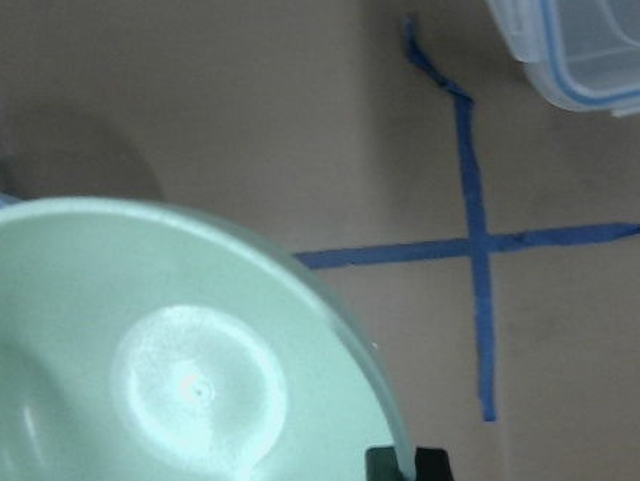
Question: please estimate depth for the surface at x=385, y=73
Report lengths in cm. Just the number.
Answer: 34

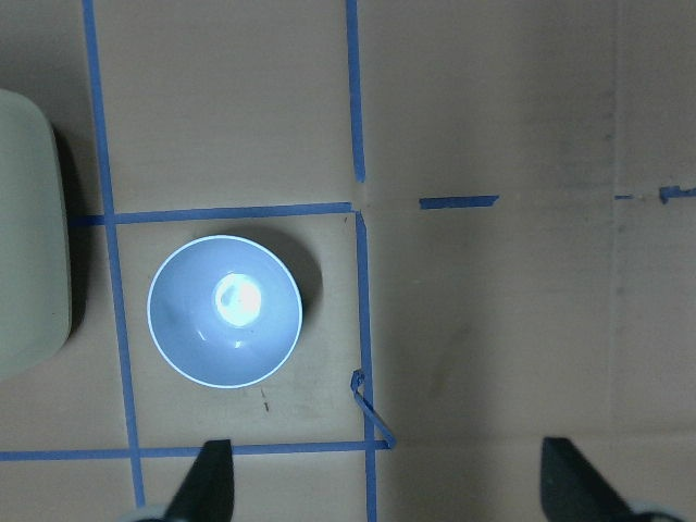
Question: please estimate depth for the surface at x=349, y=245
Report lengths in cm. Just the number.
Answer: 48

